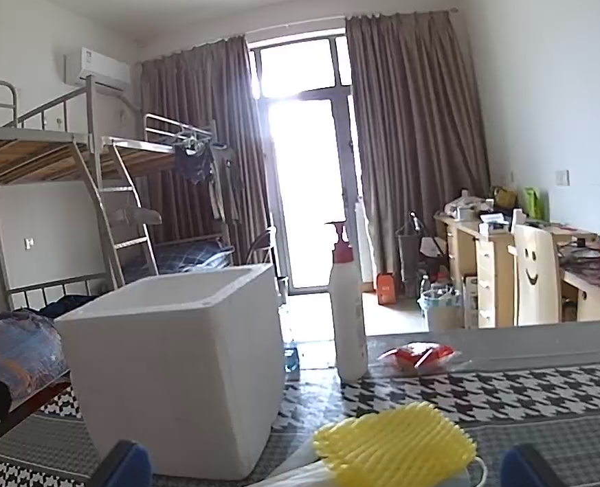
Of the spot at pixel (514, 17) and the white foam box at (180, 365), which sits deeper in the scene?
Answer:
The spot at pixel (514, 17).
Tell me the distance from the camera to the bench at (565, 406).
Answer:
0.35 meters.
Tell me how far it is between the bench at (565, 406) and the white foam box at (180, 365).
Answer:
0.38 meters.
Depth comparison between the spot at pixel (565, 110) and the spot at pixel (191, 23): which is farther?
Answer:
The spot at pixel (191, 23).
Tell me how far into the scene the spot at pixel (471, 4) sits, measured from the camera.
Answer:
3.17 meters.
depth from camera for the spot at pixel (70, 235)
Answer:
3.08 meters.
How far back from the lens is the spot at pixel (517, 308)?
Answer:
1.39 meters.
